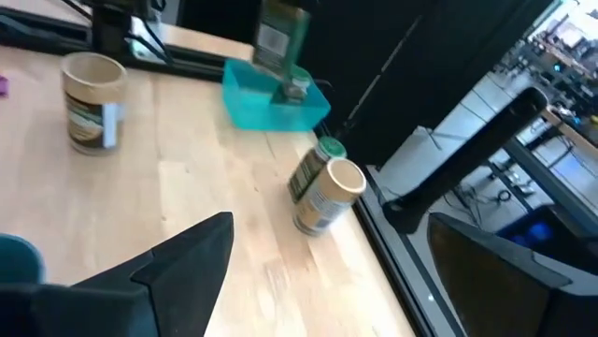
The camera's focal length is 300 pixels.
Which way is the green jar @ column 278, row 39 from the gripper, left or right? -> left
i need the depth for the green jar @ column 278, row 39 -> 310 millimeters
vertical offset of the green jar @ column 278, row 39 from the tool axis in the gripper's frame? -> up: 72 millimeters
